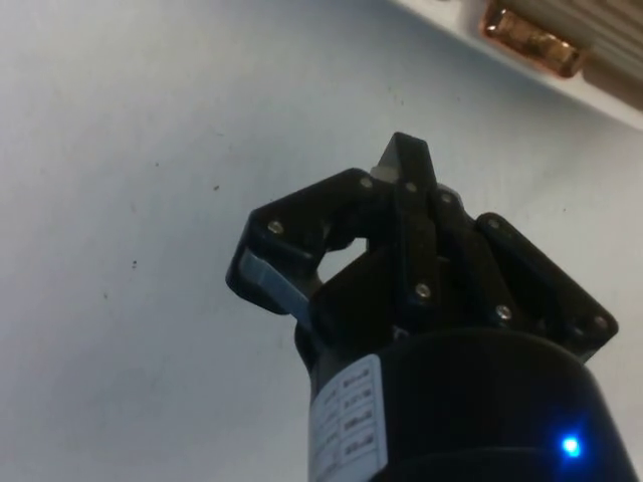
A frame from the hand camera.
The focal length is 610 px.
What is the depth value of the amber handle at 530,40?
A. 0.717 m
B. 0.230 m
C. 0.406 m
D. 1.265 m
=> B
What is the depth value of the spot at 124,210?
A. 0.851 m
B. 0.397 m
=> B
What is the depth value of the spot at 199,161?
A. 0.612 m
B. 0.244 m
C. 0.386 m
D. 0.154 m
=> C
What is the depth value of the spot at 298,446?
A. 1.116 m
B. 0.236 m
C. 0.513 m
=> C
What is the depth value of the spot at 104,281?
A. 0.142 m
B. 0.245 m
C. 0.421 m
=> C
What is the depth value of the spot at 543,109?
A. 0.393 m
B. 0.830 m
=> A
